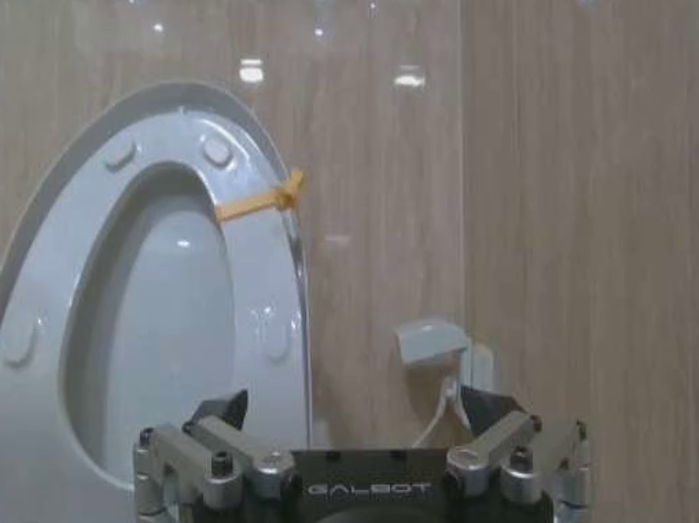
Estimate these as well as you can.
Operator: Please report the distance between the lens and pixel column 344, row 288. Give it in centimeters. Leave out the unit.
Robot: 86.7
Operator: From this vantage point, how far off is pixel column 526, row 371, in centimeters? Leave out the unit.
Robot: 60.9
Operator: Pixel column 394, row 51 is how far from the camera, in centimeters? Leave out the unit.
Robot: 89.9
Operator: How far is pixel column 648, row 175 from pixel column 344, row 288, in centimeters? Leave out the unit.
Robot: 56.4
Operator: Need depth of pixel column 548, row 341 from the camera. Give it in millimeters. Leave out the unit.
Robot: 548
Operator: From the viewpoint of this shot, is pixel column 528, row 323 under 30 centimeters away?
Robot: Nope
